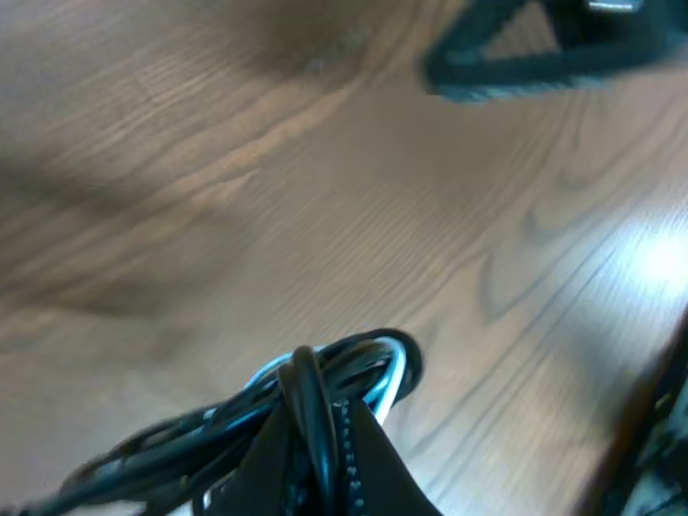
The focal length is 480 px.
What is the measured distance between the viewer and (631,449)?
422 millimetres

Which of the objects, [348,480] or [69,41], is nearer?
[348,480]

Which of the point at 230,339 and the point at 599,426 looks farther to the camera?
the point at 599,426

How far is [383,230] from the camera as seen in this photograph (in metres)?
0.391

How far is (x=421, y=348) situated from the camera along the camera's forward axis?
14.80 inches

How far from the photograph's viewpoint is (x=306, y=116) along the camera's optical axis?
39.1 centimetres

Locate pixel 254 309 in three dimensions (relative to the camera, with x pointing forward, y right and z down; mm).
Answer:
(334, -63, 36)

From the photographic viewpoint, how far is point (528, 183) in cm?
46.6

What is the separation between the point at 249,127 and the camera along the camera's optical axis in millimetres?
369

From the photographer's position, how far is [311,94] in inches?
15.71

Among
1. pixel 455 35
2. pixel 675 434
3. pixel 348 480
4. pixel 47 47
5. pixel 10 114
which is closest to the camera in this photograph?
pixel 348 480

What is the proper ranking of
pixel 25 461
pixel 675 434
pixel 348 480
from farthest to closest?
pixel 675 434
pixel 25 461
pixel 348 480

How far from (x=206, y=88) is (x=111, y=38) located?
0.251ft

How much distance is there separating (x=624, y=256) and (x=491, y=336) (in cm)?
19.5

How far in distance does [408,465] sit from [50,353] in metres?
0.254

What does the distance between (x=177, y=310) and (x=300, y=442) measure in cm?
25.7

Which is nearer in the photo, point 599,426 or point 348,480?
point 348,480

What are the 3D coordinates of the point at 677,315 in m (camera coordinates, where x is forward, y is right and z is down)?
(0.498, 0.341, 0.059)

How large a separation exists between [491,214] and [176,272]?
280mm

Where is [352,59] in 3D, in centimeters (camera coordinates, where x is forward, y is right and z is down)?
(42.5, 0.7, -17.8)

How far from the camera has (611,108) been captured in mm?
546

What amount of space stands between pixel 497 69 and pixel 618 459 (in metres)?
0.399

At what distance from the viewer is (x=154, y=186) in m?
0.329
